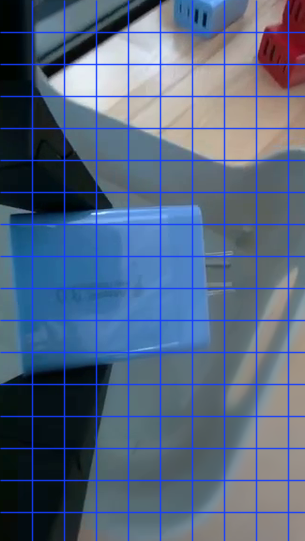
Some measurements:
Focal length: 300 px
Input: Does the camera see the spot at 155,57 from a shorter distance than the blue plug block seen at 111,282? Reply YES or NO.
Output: NO
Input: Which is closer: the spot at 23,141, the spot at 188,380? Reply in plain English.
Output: the spot at 23,141
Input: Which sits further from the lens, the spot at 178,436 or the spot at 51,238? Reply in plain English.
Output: The spot at 178,436 is more distant.
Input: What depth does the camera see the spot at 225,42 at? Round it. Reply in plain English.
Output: Maybe 27 cm.
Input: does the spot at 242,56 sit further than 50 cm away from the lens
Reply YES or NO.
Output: NO
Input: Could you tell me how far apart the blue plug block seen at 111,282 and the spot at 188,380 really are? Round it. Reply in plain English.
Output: roughly 10 cm
